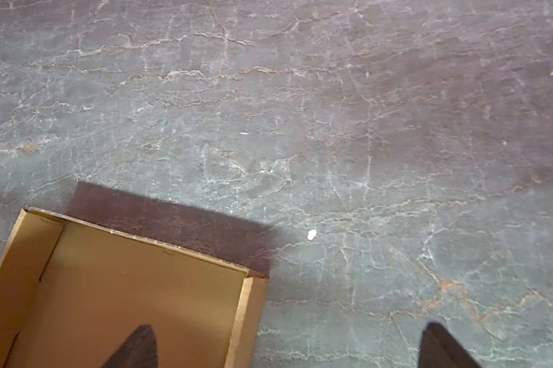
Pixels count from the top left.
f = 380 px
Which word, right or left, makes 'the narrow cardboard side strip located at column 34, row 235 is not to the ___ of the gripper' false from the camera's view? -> left
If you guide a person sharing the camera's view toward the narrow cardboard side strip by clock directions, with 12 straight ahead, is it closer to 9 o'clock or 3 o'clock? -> 9 o'clock
